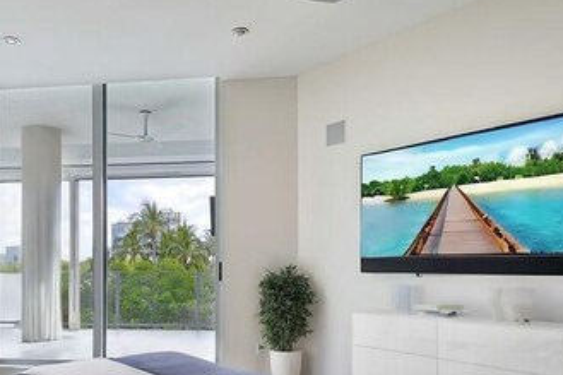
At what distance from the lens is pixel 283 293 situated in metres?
4.55

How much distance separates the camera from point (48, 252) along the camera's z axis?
4898mm

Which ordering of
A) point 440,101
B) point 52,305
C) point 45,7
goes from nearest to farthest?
point 45,7 < point 440,101 < point 52,305

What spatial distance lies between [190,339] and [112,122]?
88.0 inches

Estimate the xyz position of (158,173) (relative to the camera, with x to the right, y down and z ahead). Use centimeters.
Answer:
(-120, -13, 515)

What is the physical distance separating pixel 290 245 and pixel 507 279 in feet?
6.22

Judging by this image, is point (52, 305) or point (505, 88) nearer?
point (505, 88)

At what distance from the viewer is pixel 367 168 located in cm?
442

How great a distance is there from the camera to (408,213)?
13.5 feet

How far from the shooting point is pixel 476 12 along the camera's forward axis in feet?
13.0

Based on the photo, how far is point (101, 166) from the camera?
197 inches

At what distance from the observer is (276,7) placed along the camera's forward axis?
12.1 ft

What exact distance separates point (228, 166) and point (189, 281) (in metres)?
1.14

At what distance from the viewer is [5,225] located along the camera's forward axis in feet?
16.0

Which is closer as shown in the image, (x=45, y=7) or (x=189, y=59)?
(x=45, y=7)

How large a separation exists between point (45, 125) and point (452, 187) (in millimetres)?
3741

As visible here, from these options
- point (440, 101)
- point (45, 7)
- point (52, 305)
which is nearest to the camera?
point (45, 7)

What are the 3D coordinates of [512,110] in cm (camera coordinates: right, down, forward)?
(140, -45, 372)

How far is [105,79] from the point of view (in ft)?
15.8

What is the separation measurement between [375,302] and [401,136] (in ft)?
4.18

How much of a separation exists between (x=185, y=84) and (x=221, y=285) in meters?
1.94

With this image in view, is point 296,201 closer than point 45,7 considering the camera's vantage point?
No

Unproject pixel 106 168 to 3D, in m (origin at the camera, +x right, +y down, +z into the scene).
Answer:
(-1.69, -0.18, 5.04)
